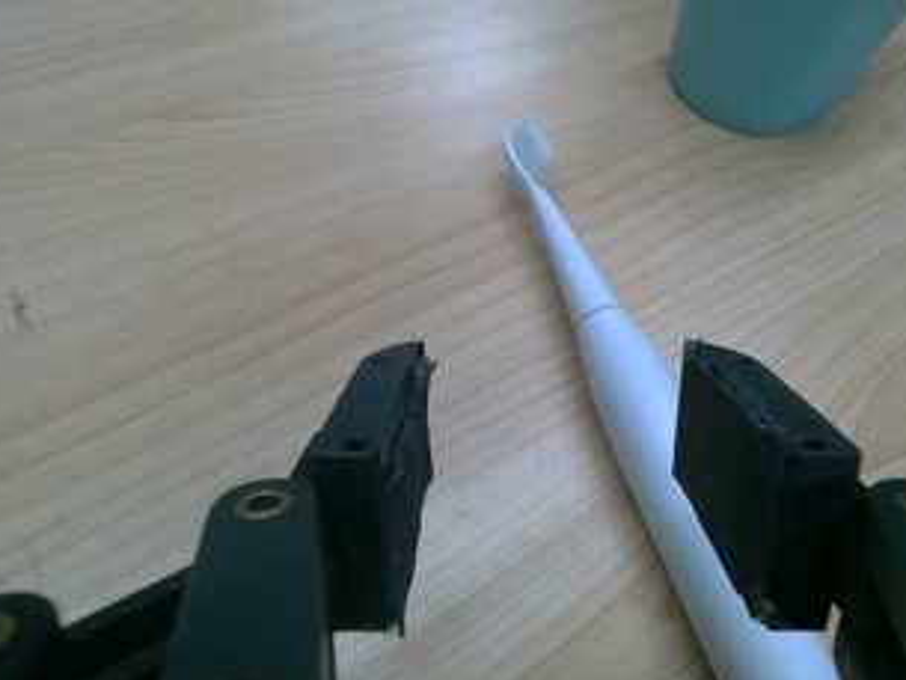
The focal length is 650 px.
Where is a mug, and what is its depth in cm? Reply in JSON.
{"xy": [767, 60], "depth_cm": 23.2}
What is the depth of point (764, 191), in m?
0.244
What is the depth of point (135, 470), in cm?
17.0
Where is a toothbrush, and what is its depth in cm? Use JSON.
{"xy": [586, 298], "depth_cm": 19.3}
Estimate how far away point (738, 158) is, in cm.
25.3
